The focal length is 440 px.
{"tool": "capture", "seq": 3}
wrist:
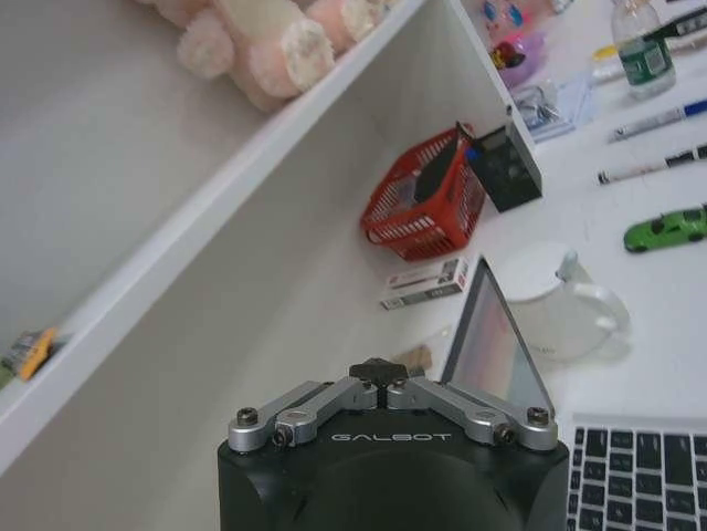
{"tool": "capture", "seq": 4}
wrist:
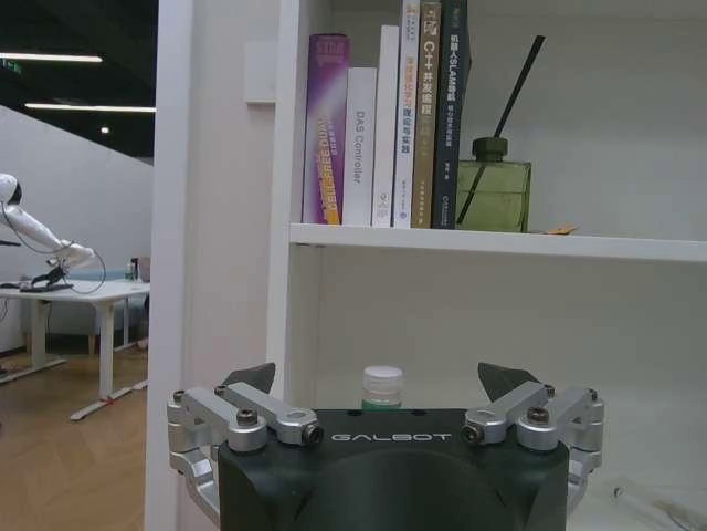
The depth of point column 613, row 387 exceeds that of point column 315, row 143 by 172 mm.
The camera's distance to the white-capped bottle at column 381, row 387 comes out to 425 mm.
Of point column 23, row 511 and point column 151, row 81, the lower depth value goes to point column 23, row 511.
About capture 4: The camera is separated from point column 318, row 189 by 459 mm.
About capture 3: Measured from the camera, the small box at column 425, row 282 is 662 mm away.
